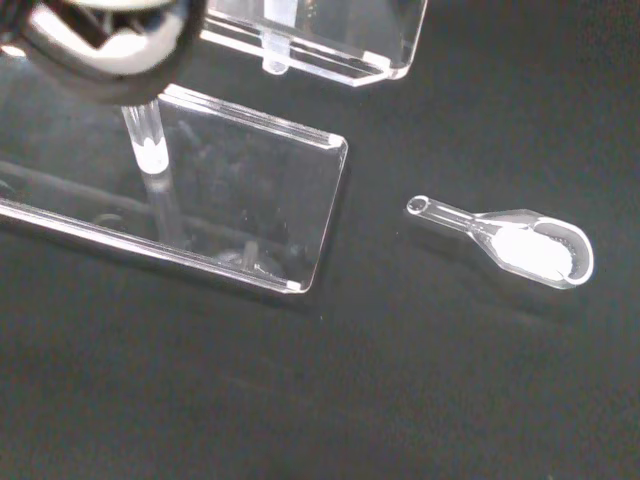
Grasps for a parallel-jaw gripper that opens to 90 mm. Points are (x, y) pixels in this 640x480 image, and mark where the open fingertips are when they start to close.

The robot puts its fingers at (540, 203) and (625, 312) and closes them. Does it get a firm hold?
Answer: No

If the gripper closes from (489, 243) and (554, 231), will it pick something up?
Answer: No

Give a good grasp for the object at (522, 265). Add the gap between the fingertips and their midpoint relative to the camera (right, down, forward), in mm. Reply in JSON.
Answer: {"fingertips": [[511, 267], [532, 208]], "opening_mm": 40, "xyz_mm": [113, -2, 347]}

